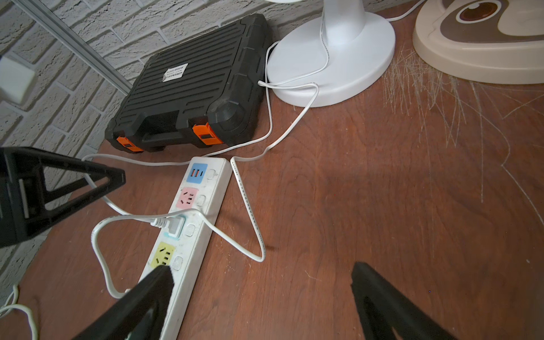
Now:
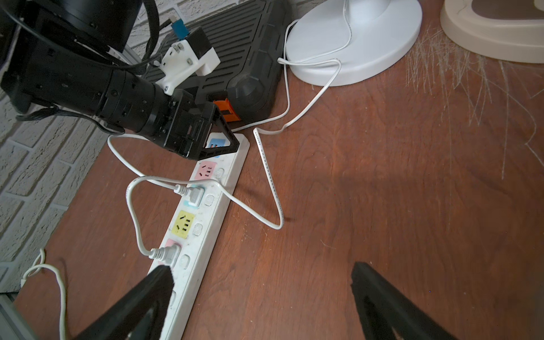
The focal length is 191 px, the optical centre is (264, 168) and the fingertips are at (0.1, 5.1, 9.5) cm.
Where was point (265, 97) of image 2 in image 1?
[246, 120]
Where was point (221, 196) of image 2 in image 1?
[202, 225]
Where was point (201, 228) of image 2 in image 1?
[182, 262]
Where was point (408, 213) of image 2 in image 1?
[392, 240]
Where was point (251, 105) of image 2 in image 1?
[232, 129]
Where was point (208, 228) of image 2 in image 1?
[189, 261]
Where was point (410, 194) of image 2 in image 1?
[393, 219]
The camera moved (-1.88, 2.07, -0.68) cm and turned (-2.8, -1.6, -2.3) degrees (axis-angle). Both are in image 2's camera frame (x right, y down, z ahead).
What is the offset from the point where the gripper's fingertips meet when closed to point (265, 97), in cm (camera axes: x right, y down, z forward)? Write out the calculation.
Same point in image 1: (246, 120)
Lens distortion: small, but non-square pixels can throw off triangulation
Depth ≈ 31.1 cm
Right of the camera ≈ 0.1 cm
Down from the camera ≈ -10.7 cm
From the fingertips = (right, down, depth) - fingertips = (0.1, -10.7, 31.1) - (0.1, 5.1, 9.5) = (0.0, -15.8, 21.6) cm
Is that point where the fingertips would close? no
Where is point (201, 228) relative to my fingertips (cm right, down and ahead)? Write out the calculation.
Same point in image 1: (182, 262)
Lens distortion: small, but non-square pixels can throw off triangulation
Depth ≈ 26.6 cm
Right of the camera ≈ -8.8 cm
Down from the camera ≈ 7.9 cm
From the fingertips = (right, down, depth) - fingertips = (-8.8, 7.9, 26.6) - (0.1, 5.1, 9.5) = (-8.9, 2.8, 17.1) cm
Is that point where the fingertips would close? no
